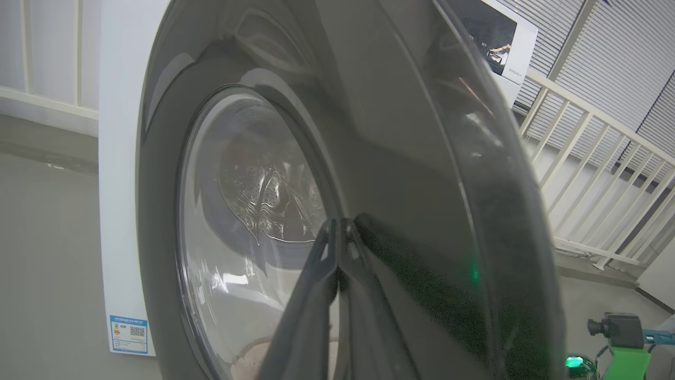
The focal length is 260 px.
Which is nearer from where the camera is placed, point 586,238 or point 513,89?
point 513,89

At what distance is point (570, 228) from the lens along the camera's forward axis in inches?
60.13

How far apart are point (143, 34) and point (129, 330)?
0.560m

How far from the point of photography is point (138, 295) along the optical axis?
481mm

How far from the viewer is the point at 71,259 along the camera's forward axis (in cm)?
69.4

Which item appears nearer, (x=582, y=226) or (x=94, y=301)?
(x=94, y=301)

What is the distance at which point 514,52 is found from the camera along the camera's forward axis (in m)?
0.430

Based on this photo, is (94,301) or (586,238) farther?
(586,238)

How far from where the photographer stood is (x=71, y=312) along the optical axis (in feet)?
1.950

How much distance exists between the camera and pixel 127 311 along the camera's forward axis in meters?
0.491

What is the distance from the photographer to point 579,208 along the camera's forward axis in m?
1.486

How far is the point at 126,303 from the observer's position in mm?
484

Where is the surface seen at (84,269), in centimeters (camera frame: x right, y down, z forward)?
(-70.0, 24.8, 68.4)

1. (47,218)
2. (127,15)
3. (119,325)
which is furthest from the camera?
(47,218)

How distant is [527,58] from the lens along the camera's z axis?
0.436 m

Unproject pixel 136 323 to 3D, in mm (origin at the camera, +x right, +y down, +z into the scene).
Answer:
(-405, 289, 504)

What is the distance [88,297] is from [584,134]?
2.168m

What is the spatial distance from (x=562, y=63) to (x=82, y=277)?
2101mm

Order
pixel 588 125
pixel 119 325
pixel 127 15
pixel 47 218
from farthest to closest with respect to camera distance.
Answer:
1. pixel 588 125
2. pixel 47 218
3. pixel 119 325
4. pixel 127 15

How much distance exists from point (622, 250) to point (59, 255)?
2830 mm

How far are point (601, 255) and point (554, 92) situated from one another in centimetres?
117.2

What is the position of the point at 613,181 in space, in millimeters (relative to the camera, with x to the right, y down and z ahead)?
(1630, 6, 1449)

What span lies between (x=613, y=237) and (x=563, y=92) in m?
1.094
